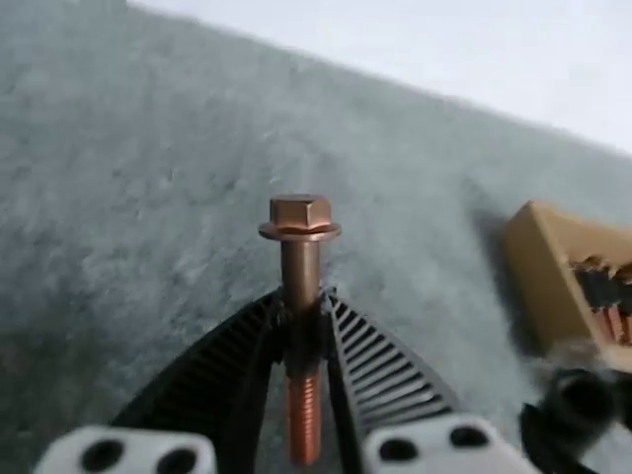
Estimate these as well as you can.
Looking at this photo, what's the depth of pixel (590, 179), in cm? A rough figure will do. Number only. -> 49
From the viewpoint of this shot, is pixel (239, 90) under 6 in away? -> no
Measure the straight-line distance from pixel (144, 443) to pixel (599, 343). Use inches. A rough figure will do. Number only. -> 11
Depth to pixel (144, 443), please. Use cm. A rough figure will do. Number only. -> 7
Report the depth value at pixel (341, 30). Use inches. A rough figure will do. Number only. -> 17
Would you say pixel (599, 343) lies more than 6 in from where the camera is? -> yes
